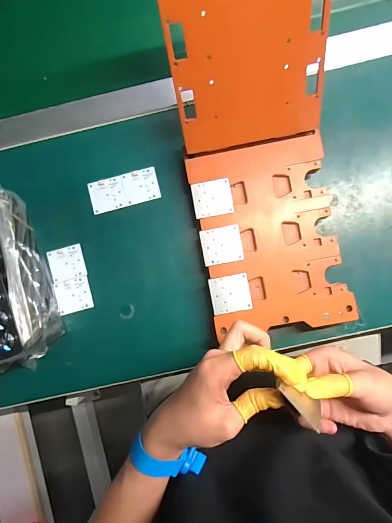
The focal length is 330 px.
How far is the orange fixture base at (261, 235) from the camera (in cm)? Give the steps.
Endpoints: (250, 145), (288, 324)
Real size ≈ 23.5 cm
Size in pixels = √((288 − 250)² + (324 − 145)²) = 183 px
Distance from the camera = focal length × real size ÷ size in pixels = 330 × 23.5 ÷ 183 = 42.4 cm
